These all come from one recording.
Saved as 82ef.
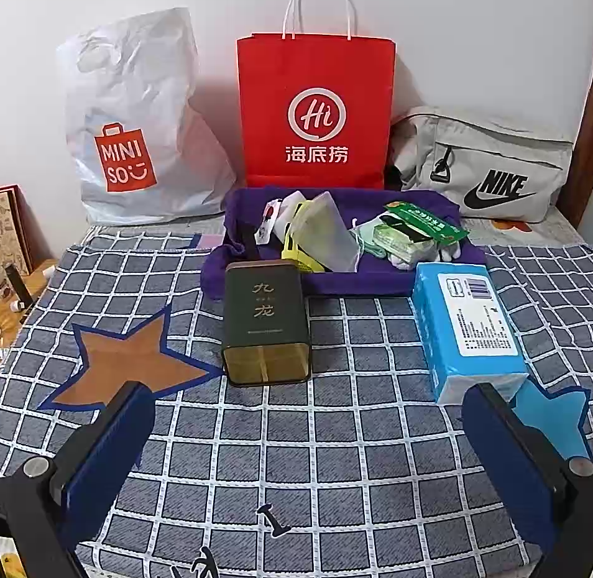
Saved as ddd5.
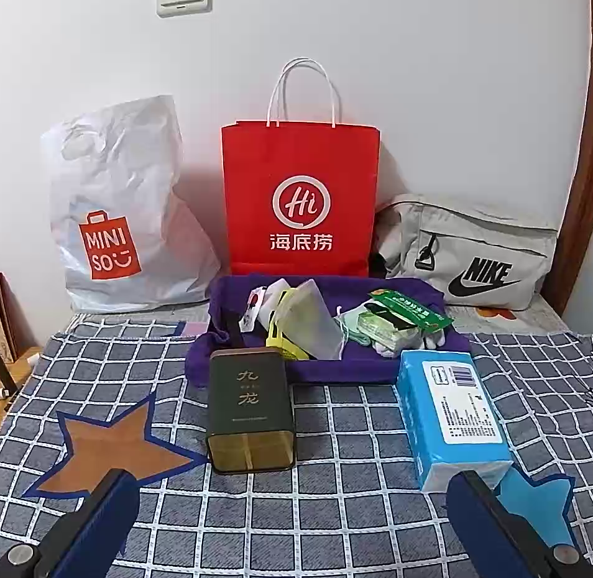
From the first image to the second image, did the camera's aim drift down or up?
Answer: Up
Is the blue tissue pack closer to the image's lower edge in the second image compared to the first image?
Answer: Yes
